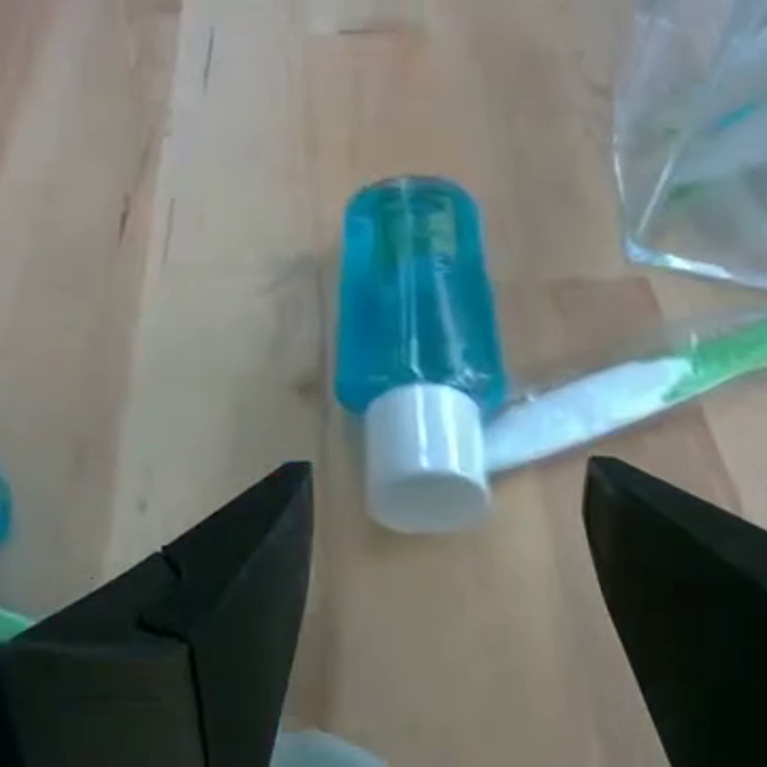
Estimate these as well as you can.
What's the left-right separation from the fingertips to the toothbrush at <742, 350>? In centimetres, please. Return JSON. Positive means left.
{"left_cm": -7.6}
What's the left-right separation from the fingertips to the blue bottle at <405, 299>? In centimetres, please. Return JSON. Use signs: + is left.
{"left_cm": 0.9}
Compute the up-down displacement of the blue bottle at <405, 299> from the gripper's pointing axis in the end effector's frame. In centimetres, please. Return JSON. Use signs: + is down.
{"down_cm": -2.0}
